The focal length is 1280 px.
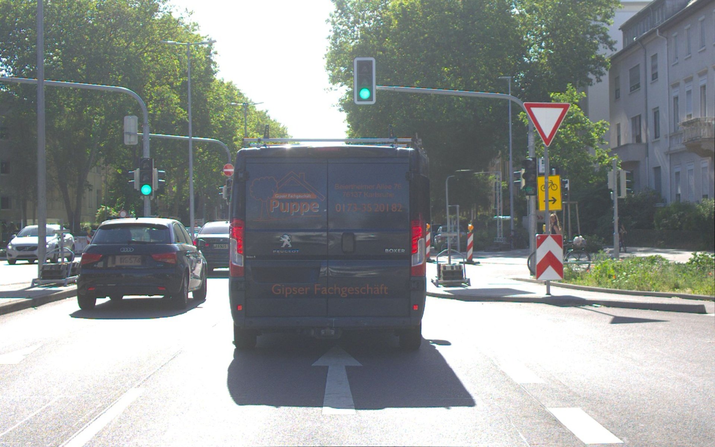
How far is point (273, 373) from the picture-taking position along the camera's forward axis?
1195 centimetres

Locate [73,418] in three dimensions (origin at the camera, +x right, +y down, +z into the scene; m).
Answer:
(-2.05, 1.44, 9.28)

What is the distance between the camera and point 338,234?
12.6m

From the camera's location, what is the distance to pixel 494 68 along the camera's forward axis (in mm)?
75693

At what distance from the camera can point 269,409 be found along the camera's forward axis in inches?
385

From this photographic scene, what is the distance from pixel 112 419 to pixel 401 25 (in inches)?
2815

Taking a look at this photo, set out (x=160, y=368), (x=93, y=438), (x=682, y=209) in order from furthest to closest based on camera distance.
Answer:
1. (x=682, y=209)
2. (x=160, y=368)
3. (x=93, y=438)

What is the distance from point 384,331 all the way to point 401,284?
51cm

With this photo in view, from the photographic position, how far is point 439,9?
7900 centimetres

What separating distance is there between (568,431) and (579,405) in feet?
4.19

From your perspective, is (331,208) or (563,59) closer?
(331,208)

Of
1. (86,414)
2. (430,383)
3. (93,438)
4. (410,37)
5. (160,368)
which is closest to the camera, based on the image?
(93,438)

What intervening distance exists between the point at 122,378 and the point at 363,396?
245cm

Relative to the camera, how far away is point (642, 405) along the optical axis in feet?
33.0

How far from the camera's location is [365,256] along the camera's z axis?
41.3 ft

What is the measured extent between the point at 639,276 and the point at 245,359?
13618mm

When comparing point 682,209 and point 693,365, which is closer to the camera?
point 693,365

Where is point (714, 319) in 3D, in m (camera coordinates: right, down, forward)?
(4.78, 1.32, 17.01)

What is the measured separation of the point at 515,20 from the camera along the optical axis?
76508mm

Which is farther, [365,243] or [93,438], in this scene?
[365,243]

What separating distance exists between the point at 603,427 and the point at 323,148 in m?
4.62

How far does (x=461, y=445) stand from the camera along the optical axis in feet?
27.7

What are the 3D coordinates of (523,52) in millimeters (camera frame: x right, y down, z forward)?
(10040, -9868, 76306)
